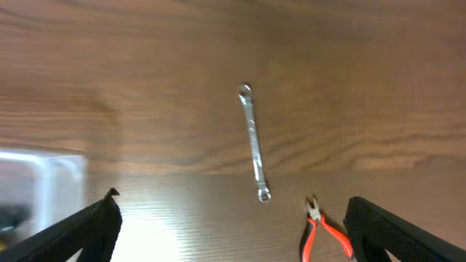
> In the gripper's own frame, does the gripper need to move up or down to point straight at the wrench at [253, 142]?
down
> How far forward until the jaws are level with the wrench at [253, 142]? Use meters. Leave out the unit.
0.228
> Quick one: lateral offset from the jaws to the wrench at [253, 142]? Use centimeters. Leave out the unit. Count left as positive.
-3.0
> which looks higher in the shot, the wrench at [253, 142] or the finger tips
the wrench at [253, 142]
